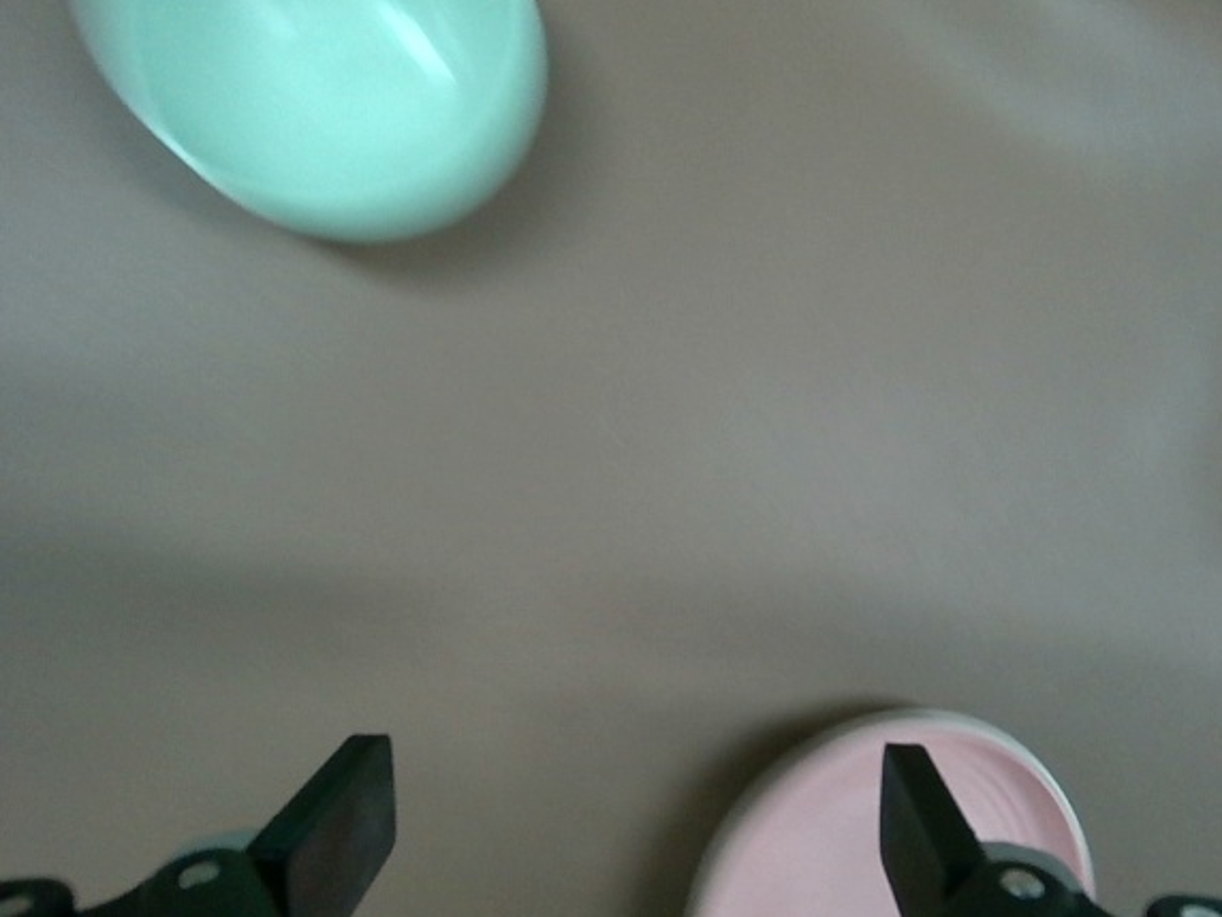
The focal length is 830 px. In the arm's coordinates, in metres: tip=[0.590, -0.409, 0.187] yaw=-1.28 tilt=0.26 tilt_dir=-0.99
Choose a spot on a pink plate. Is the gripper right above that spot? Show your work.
Pink plate: pixel (812, 892)
Where the gripper would land: (553, 617)
Offset right in the picture ≈ 0.106 m
Offset up in the picture ≈ -0.123 m
Picture right, in the arm's axes = (cos(yaw), sin(yaw)) = (cos(-1.28), sin(-1.28)) = (0.287, -0.958)
Picture up, in the arm's axes = (-sin(yaw), cos(yaw)) = (0.958, 0.287)
Move = offset right × picture right + offset up × picture up = 0.106 × (0.287, -0.958) + (-0.123) × (0.958, 0.287) = (-0.087, -0.137) m
Goal = tip + move = (0.590, -0.409) + (-0.087, -0.137) = (0.503, -0.546) m
Distance to move = √((-0.087)² + (-0.137)²) = 0.162 m
Lined up (within 0.02 m)? 0.162 ≥ 0.02, so no
